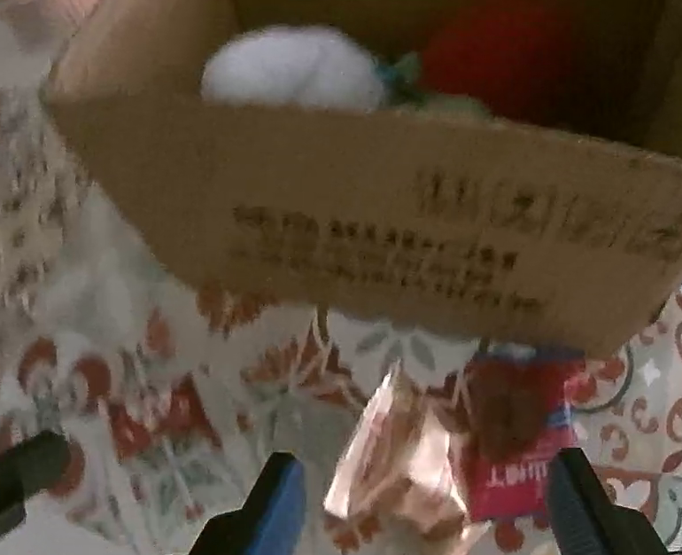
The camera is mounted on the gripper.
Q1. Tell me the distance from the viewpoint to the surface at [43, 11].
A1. Seen from the camera, the surface at [43, 11] lies at a depth of 16.1 inches.

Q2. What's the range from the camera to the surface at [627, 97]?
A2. The z-distance from the camera to the surface at [627, 97] is 10.0 inches.

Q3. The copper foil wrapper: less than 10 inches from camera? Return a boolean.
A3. true

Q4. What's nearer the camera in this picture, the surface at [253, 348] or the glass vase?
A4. This photo doesn't show any glass vase.

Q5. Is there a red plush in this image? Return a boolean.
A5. true

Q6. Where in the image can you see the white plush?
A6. [290, 68]

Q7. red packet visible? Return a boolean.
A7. true

